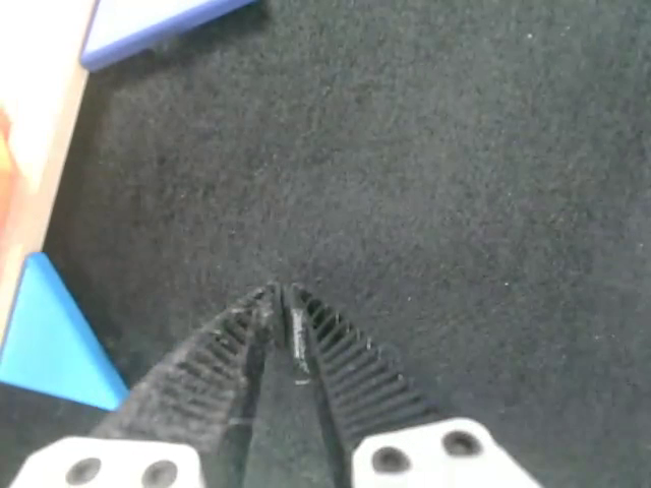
Question: distance from camera to pixel <272, 76>?
Answer: Around 127 mm.

Question: Find the difference in distance from the camera, pixel <261, 407> versus pixel <239, 306>.
Answer: 24 mm more distance.

Question: Give me the depth of pixel <35, 92>.
Answer: 117 mm from the camera.

Question: Estimate, in the real 3D scene, the distance from pixel <261, 407> to pixel <273, 292>.
Answer: Best guess: 39 mm.

